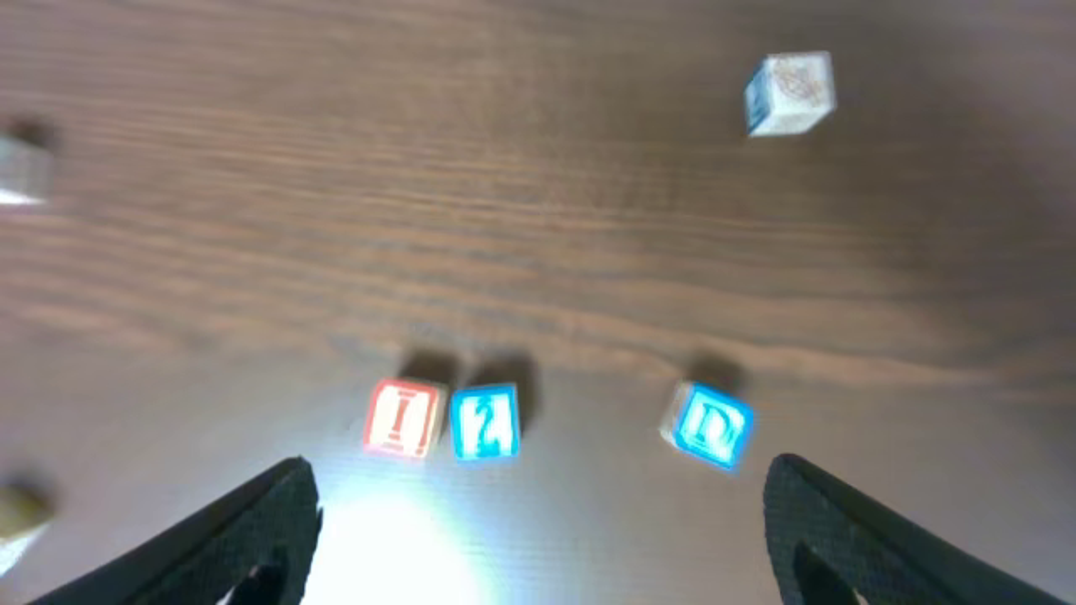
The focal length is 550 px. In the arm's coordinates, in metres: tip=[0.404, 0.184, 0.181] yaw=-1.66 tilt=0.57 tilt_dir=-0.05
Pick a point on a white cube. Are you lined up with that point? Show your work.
White cube: pixel (24, 158)
Spot straight below the gripper: (544, 417)
Error right in the picture ≈ -0.284 m
Error up in the picture ≈ 0.137 m
Picture right, in the arm's axes = (cos(yaw), sin(yaw)) = (cos(-1.66), sin(-1.66)) = (-0.089, -0.996)
Picture up, in the arm's axes = (-sin(yaw), cos(yaw)) = (0.996, -0.089)
Move = error right × picture right + error up × picture up = -0.284 × (-0.089, -0.996) + 0.137 × (0.996, -0.089) = (0.162, 0.271) m
New position = tip + move = (0.404, 0.184) + (0.162, 0.271) = (0.566, 0.455) m
Length of the move = √(0.162² + 0.271²) = 0.316 m
Lined up (within 0.02 m)? 0.316 ≥ 0.02, so no
